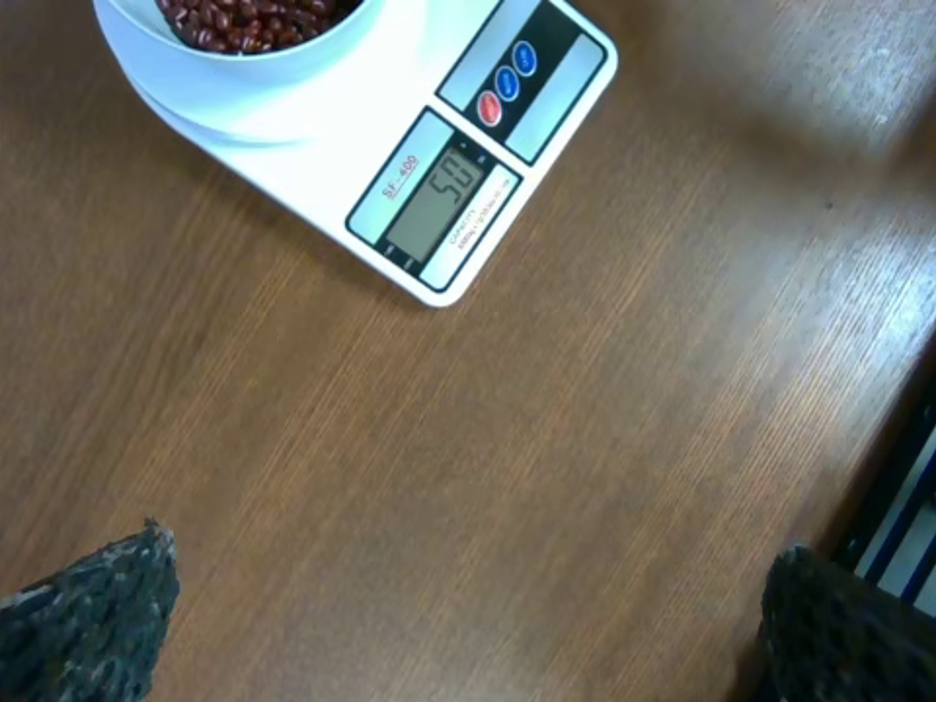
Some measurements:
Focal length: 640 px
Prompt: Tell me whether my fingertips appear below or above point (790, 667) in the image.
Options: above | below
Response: above

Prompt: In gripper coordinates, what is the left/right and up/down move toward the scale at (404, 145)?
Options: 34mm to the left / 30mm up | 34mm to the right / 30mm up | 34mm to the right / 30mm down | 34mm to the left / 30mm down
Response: 34mm to the left / 30mm up

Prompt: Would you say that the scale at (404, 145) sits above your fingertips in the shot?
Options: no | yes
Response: yes

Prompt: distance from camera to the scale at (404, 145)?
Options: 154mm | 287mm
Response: 287mm

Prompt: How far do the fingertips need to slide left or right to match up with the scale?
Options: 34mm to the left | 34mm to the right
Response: 34mm to the left

